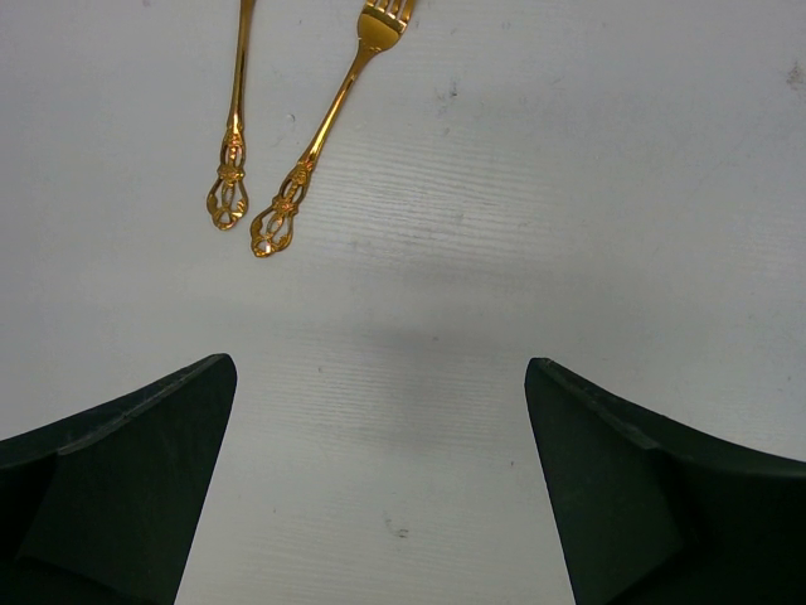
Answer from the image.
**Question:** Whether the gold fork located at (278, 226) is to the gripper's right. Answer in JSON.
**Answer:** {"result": false}

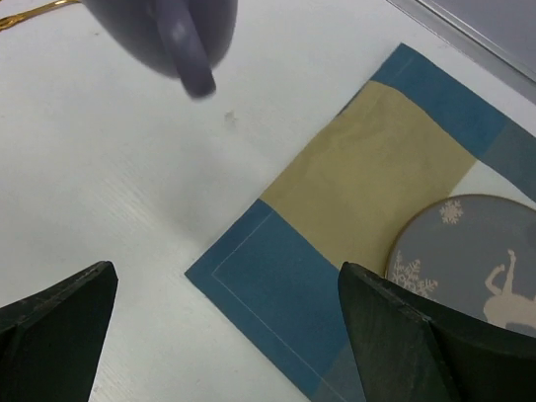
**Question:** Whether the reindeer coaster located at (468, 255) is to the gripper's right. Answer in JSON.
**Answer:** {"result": true}

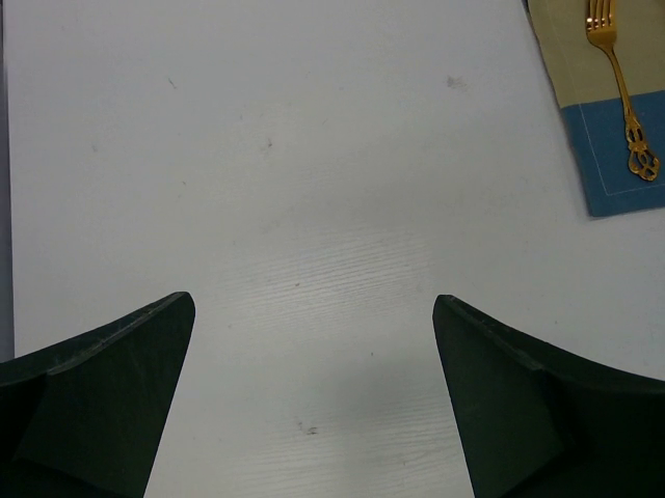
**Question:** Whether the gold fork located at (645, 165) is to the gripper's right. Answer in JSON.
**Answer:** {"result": true}

